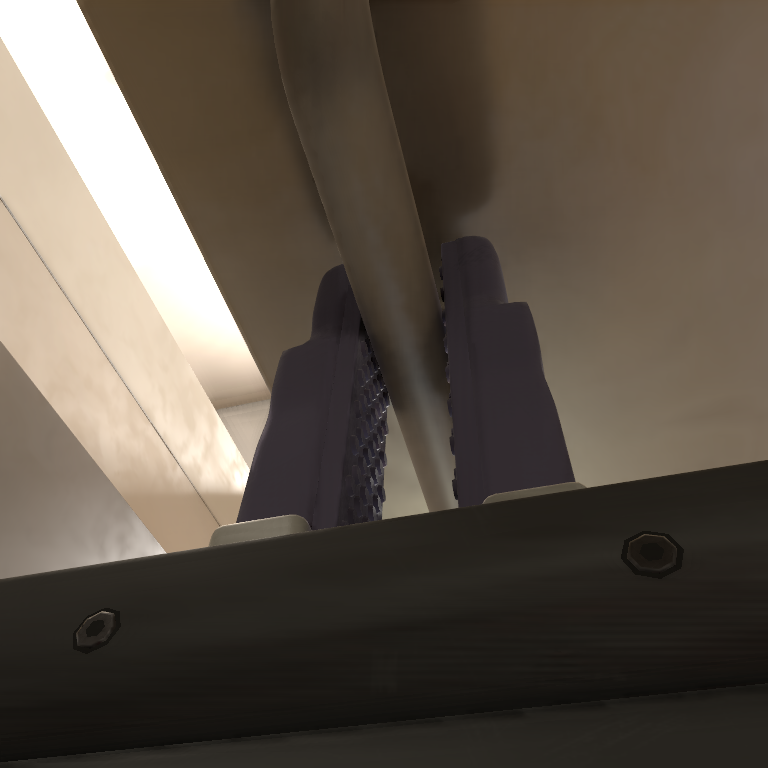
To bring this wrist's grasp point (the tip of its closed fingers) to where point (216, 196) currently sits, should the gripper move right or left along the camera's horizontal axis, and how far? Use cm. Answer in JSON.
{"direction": "left", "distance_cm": 4.1}

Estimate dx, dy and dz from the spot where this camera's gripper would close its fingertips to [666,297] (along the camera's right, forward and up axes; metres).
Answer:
(0.059, 0.014, 0.000)

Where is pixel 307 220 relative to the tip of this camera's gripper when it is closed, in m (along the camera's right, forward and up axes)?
(-0.023, 0.001, 0.015)

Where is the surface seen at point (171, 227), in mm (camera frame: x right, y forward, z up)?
(-727, 2430, 535)

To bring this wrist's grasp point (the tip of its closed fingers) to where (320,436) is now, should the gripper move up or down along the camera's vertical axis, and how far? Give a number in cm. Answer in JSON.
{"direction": "down", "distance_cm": 2.7}

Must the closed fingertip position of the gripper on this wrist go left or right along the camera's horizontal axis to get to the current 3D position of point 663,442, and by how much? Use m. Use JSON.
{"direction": "right", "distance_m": 0.071}

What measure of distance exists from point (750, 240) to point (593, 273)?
0.034 meters

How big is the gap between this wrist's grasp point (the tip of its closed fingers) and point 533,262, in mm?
29

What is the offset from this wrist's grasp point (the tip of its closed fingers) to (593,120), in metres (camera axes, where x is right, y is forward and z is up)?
(0.034, -0.013, 0.031)

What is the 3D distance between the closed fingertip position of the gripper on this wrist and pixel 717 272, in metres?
0.070

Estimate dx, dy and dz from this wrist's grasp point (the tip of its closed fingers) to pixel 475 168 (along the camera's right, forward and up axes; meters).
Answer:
(0.012, -0.007, 0.024)

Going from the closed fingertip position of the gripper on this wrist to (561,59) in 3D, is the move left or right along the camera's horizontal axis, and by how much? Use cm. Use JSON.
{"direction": "right", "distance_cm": 2.6}

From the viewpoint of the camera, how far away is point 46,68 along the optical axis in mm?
2084

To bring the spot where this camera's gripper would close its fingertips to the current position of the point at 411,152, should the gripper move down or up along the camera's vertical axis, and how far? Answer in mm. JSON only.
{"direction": "up", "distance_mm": 27}

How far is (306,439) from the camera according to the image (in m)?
0.102

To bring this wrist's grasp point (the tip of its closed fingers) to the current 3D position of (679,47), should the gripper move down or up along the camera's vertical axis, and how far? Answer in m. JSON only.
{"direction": "up", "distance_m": 0.041}

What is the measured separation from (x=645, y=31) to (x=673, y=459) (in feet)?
0.389

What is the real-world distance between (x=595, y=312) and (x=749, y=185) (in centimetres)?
4.1

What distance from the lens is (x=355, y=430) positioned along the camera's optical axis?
10.8 centimetres

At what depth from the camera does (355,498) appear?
9.9cm
